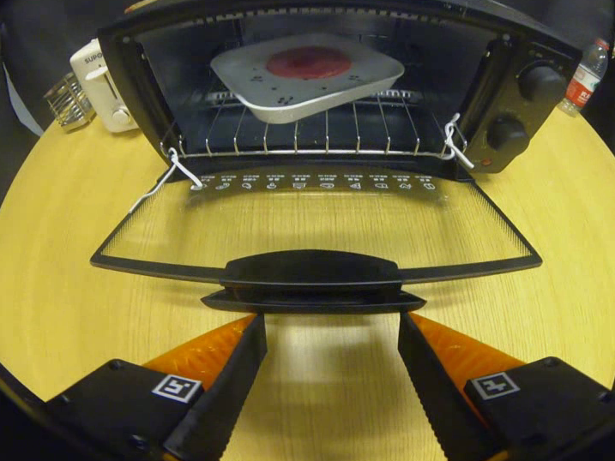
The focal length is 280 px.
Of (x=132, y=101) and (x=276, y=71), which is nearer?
(x=132, y=101)

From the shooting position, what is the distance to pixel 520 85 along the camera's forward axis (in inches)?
5.05

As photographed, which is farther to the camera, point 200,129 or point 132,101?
point 200,129

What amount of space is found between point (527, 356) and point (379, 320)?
0.451 ft

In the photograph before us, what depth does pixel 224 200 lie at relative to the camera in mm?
247

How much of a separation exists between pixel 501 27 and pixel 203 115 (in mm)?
272

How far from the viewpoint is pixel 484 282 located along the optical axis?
0.191m

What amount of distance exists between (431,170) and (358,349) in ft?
0.606

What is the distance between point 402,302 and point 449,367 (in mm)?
54

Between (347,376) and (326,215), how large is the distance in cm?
14.9

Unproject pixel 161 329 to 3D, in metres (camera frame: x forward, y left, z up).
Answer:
(0.190, 0.121, -0.096)

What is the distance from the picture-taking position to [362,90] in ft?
0.658

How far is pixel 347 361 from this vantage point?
171 mm

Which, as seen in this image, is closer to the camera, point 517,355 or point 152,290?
point 517,355

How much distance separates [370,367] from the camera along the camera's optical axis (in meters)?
0.166

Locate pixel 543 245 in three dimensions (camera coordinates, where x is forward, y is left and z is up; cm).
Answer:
(20.0, -23.2, -2.6)

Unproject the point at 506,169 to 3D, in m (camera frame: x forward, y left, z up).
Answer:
(0.258, -0.235, 0.078)

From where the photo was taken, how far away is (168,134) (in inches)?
8.13

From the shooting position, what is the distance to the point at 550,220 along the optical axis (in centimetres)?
21.4

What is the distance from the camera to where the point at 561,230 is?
8.07 inches

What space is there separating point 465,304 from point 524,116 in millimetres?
184
